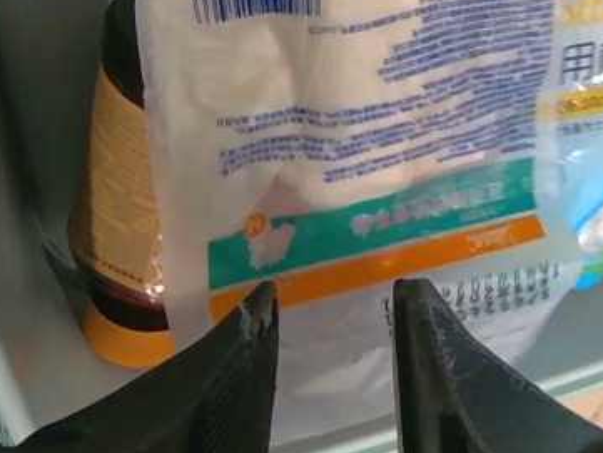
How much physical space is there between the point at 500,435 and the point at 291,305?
85 mm

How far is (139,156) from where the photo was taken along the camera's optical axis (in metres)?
0.152

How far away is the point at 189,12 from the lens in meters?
0.117

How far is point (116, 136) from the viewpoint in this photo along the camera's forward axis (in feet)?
0.500

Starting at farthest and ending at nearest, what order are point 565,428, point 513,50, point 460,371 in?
point 513,50 > point 460,371 > point 565,428

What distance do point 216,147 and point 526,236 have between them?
81mm

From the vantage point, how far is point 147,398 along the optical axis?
0.091m

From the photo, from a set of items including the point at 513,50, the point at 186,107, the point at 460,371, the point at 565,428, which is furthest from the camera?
the point at 513,50

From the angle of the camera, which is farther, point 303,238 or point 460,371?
point 303,238

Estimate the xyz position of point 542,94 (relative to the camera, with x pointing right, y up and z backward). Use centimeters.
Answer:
(5.5, 3.0, -15.8)

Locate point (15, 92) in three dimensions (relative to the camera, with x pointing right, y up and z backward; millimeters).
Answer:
(-67, 32, -177)

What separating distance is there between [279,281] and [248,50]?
0.167 ft

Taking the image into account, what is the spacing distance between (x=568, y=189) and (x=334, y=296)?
67 millimetres

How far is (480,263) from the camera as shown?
0.550ft

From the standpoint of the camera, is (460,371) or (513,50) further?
(513,50)

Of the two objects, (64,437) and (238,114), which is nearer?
(64,437)

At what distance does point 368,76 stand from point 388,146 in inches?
0.67

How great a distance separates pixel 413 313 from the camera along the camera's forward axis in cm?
12.7

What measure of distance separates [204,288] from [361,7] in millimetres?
64

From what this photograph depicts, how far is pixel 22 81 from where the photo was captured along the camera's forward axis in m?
0.175

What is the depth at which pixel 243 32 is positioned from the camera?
12.3 centimetres

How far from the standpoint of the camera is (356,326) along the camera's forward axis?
6.57 inches

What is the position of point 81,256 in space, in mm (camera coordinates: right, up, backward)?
(-51, -7, -178)
